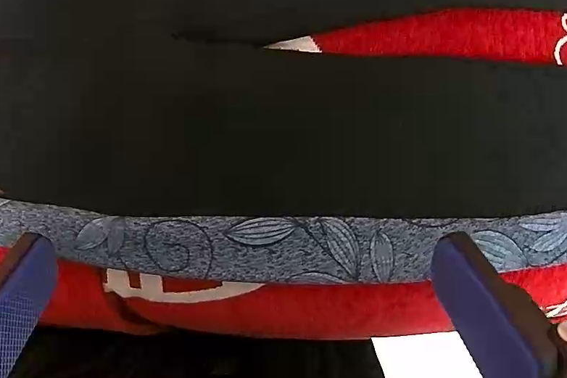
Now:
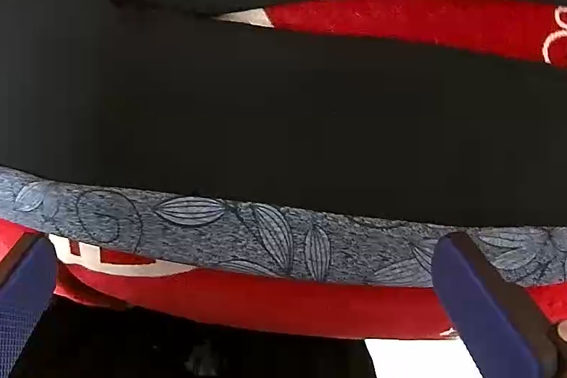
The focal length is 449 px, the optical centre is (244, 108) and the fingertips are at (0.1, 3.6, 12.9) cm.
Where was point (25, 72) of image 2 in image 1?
[75, 110]
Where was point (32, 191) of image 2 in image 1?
[96, 228]
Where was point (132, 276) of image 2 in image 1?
[198, 302]
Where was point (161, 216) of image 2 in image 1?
[232, 239]
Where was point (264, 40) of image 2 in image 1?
[304, 65]
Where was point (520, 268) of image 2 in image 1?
[555, 249]
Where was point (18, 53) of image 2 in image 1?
[66, 91]
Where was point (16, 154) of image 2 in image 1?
[72, 192]
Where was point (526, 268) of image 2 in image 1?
[559, 248]
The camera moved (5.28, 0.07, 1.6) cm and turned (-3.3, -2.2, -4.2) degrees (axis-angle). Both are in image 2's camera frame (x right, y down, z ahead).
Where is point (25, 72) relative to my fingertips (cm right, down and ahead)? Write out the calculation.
Match in image 1: (75, 110)
Lens distortion: too large to triangulate
Estimated depth ≈ 30.7 cm
Right of the camera ≈ -16.4 cm
Down from the camera ≈ -2.7 cm
Offset = (right, down, depth) - fingertips = (-16.4, -2.7, 30.7) - (0.1, 3.6, 12.9) = (-16.5, -6.3, 17.8) cm
Between the fingers? no
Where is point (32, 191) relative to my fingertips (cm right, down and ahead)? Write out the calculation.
Match in image 1: (96, 228)
Lens distortion: too large to triangulate
Estimated depth ≈ 29.3 cm
Right of the camera ≈ -15.2 cm
Down from the camera ≈ 6.0 cm
Offset = (right, down, depth) - fingertips = (-15.2, 6.0, 29.3) - (0.1, 3.6, 12.9) = (-15.3, 2.4, 16.4) cm
Between the fingers? no
